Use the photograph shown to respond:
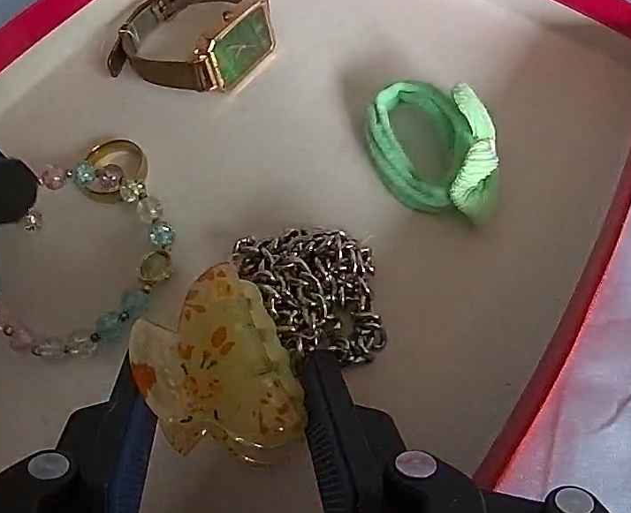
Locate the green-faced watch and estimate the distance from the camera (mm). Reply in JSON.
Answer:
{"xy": [206, 50], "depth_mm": 166}

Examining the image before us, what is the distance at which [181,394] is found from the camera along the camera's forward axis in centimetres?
11.0

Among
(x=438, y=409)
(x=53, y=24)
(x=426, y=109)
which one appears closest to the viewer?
(x=438, y=409)

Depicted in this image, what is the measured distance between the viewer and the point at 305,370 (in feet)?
0.369

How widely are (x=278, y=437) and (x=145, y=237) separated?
0.255ft

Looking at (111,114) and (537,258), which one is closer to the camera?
(537,258)

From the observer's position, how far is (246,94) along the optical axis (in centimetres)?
18.1

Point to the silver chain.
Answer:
[316, 284]

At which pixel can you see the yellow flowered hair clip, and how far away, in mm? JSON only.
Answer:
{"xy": [210, 368], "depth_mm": 112}

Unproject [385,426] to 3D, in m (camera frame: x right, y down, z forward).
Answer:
(0.014, 0.032, 0.098)

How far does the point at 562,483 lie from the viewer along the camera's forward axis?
0.112m

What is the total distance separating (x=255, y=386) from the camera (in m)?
0.107

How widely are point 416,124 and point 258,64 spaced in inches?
2.52

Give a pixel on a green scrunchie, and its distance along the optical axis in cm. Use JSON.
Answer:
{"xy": [436, 156], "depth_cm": 15.5}

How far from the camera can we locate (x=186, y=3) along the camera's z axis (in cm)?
20.4

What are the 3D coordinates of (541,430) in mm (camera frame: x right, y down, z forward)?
(56, 42, 120)

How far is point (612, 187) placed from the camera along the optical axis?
15.1 cm

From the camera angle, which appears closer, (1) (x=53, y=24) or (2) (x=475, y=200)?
(2) (x=475, y=200)

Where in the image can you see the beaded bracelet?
[73, 275]

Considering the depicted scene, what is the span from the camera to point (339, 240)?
0.459 ft

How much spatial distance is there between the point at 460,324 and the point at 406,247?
2.7 centimetres

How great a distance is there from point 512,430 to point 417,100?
0.102 metres

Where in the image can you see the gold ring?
[113,158]
